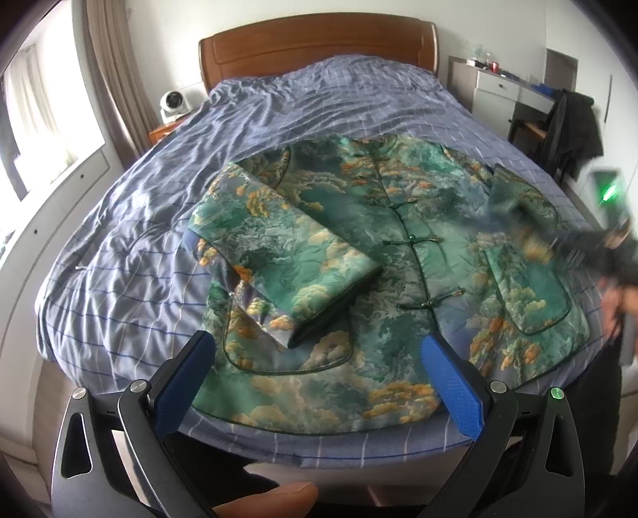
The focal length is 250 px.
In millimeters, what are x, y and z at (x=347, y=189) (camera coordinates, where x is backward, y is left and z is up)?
(-431, -53, 138)

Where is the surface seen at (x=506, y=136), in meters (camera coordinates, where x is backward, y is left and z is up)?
(-1.353, -1.518, 1.035)

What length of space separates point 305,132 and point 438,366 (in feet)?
2.428

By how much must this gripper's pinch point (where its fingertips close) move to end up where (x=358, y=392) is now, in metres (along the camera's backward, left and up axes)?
(-0.090, -0.040, -0.091)

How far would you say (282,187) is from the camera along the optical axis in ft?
1.443

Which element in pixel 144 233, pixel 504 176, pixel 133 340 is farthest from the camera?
pixel 144 233

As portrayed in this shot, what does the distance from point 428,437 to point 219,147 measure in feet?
2.832

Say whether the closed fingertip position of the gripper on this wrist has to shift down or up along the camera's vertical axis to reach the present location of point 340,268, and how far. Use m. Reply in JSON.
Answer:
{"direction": "up", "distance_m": 0.031}

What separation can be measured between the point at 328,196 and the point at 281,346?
0.889 feet

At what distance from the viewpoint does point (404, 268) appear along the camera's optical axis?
0.297m

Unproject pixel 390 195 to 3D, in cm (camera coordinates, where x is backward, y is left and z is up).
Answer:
(-41.8, -13.0, 12.5)

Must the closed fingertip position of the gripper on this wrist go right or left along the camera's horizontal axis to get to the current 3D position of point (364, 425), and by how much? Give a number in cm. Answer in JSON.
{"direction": "right", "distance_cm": 4.6}

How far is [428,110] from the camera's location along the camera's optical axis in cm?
85.0

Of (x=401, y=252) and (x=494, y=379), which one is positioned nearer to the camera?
(x=494, y=379)

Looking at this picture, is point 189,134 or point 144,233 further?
point 189,134

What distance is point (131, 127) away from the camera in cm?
141.6

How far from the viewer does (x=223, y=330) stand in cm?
25.9

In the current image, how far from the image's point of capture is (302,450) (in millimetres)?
213

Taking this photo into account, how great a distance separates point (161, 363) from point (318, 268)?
0.245m

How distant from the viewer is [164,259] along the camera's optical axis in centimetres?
38.2

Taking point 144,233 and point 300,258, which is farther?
point 144,233

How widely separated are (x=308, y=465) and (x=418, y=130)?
871 millimetres

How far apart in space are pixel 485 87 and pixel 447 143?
1.297m

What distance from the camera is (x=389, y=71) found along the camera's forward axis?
114.8cm

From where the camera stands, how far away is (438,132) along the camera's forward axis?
0.663 meters

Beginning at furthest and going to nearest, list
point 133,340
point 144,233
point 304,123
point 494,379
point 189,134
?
1. point 189,134
2. point 304,123
3. point 144,233
4. point 133,340
5. point 494,379

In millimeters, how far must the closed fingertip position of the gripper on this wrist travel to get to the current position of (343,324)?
138
